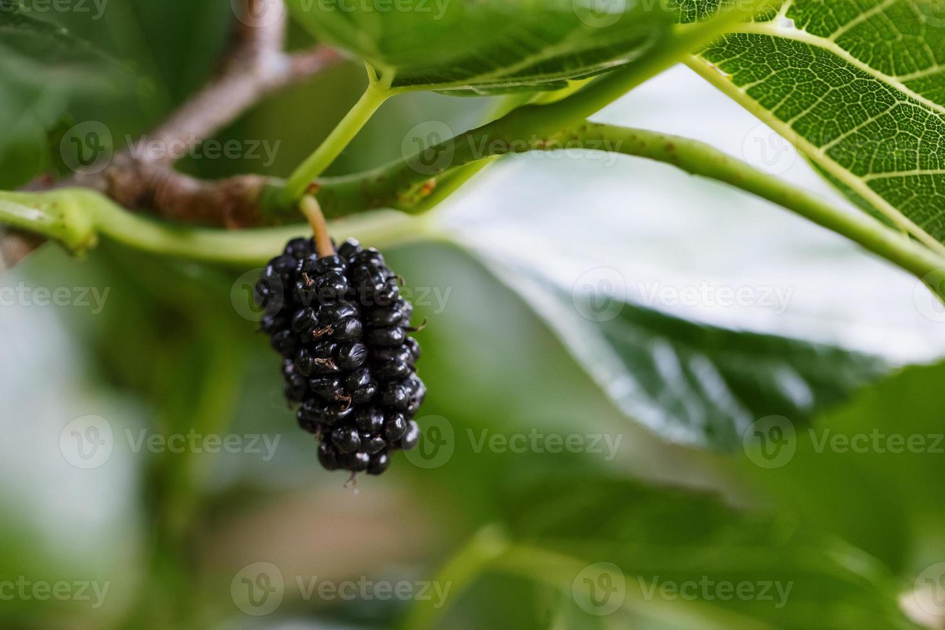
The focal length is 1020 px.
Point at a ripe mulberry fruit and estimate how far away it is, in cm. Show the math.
Position in the image: (345, 351)
Edges: (309, 240), (383, 470)
Apparent size = sqrt((383 - 309)^2 + (470 - 240)^2) = 242 px
Actual size: about 2.5 cm
Distance = focal length * actual size / apparent size = 1020 * 2.5 / 242 = 10.5 cm
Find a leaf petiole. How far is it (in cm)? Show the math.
Position in the image: (335, 142)
Edges: (281, 203), (386, 84)
Apparent size = sqrt((386 - 281)^2 + (203 - 84)^2) = 159 px
Actual size: about 1.6 cm
Distance = focal length * actual size / apparent size = 1020 * 1.6 / 159 = 10.3 cm
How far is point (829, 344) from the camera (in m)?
0.15
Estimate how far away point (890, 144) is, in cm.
10.8
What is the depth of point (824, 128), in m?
0.11
